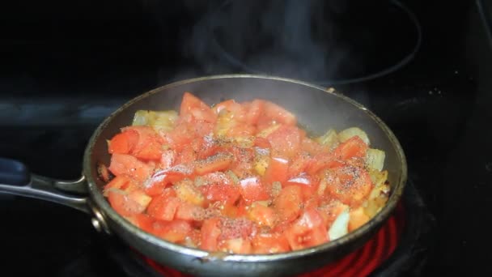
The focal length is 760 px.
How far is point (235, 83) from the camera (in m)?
0.721
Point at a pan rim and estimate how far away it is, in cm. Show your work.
Pixel: (248, 258)
Endpoints: (87, 181), (405, 183)
Span in pixels = √((405 - 87)² + (183 - 181)²) = 318 px
Physical span ≈ 23.5 cm
Distance = focal length × physical span / span in pixels = 760 × 23.5 / 318 = 56.2 cm
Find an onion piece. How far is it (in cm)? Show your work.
Pixel: (340, 226)
Endpoints: (331, 240), (348, 209)
Span in pixels = √((348 - 331)² + (240 - 209)²) = 35 px
Physical span ≈ 2.7 cm
Distance = focal length × physical span / span in pixels = 760 × 2.7 / 35 = 58.6 cm
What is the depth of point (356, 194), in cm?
61.2
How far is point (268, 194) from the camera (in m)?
0.618
